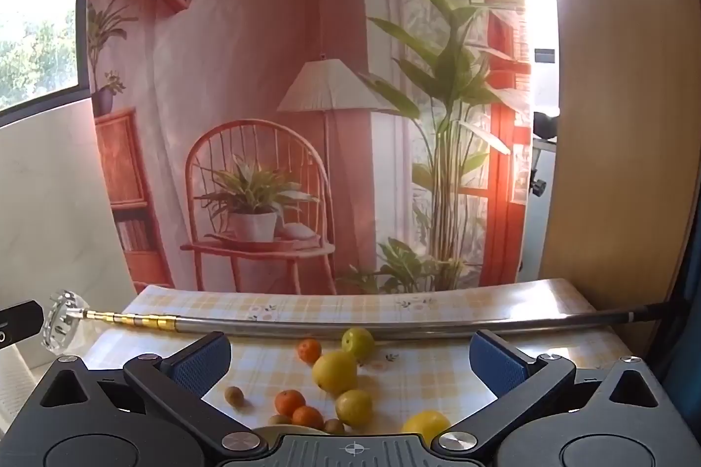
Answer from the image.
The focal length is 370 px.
Jaw opening for the small yellow fruit at (335, 368)? I need it in cm. Leave out the unit.

5.8

how far away is the small yellow fruit at (335, 368) from the camera in this shot
I need it in cm. Leave out the unit.

45.2

Estimate depth: the small orange at (288, 399). I need it in cm. Leave out the unit.

42.6

